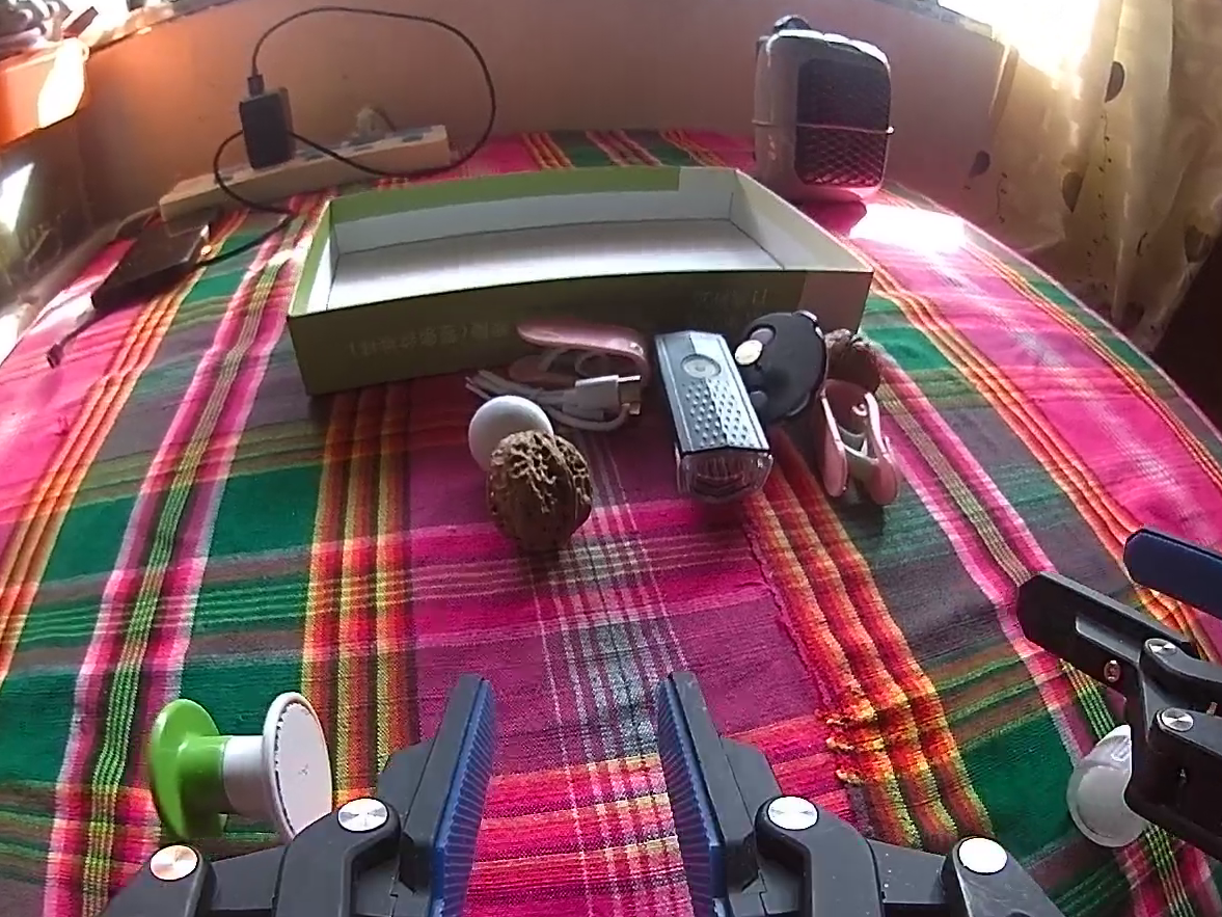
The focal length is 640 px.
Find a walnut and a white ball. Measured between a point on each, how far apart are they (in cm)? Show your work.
Walnut: pixel (537, 473), depth ≈ 16.4 cm
White ball: pixel (503, 416), depth ≈ 18.5 cm
Gap in the image plane ≈ 2.2 cm
Depth gap = 18.5 - 16.4 = 2.1 cm
Straight-line distance = sqrt(gap in the image plane^2 + depth gap^2) = sqrt(2.2^2 + 2.1^2) = 3.0 cm
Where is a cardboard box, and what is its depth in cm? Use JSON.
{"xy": [433, 257], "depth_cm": 31.4}
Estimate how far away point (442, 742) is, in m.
0.093
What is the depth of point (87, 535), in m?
0.183
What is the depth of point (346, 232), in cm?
31.4
